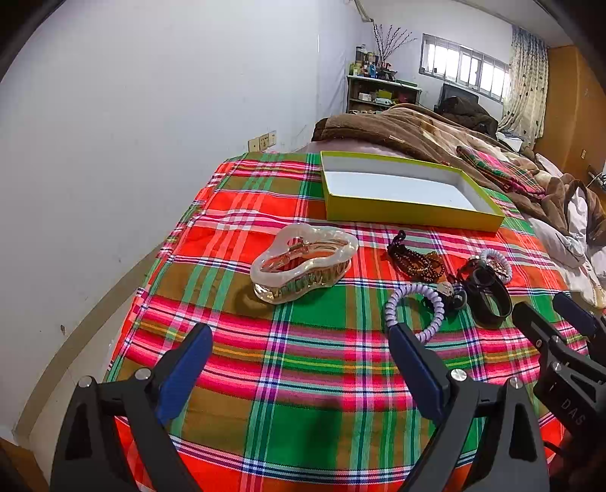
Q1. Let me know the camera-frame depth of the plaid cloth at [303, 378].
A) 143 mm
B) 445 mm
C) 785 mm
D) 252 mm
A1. A

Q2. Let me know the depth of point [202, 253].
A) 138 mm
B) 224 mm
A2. B

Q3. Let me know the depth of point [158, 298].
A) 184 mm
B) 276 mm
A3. A

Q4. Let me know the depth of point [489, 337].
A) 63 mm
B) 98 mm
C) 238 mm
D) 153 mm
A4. D

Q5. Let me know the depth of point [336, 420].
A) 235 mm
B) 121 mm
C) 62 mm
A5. B

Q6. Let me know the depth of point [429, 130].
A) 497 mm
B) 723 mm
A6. B

